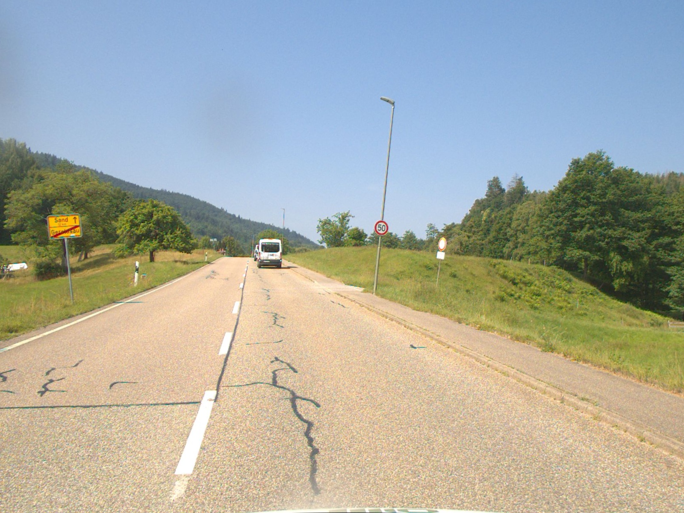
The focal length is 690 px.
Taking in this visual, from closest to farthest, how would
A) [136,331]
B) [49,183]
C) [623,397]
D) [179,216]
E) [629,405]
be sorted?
1. [629,405]
2. [623,397]
3. [136,331]
4. [179,216]
5. [49,183]

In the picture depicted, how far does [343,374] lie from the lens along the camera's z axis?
9.04m

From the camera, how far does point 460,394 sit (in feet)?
25.4

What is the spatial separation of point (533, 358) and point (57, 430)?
6724 mm

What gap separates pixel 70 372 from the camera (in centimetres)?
908

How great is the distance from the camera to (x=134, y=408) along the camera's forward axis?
698 cm

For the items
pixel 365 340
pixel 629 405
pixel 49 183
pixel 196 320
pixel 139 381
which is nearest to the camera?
pixel 629 405

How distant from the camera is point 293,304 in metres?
21.3

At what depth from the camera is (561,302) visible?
6860 cm

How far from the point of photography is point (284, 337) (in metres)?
12.9

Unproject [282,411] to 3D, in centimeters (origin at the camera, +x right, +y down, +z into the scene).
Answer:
(-60, 148, 694)

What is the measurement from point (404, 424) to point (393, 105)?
75.8 ft

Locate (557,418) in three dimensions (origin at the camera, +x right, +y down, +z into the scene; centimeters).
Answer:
(208, 149, 665)

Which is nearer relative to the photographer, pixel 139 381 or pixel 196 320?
pixel 139 381

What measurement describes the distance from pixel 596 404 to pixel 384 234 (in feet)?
69.7

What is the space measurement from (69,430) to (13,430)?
19.4 inches

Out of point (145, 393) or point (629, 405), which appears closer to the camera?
point (629, 405)

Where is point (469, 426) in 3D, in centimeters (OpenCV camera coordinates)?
(117, 148, 633)

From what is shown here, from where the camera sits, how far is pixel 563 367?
9.49 metres

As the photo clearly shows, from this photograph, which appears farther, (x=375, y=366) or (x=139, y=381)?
(x=375, y=366)

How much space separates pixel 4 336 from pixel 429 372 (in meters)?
8.06

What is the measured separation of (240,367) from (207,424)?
10.5ft

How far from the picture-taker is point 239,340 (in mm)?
12357
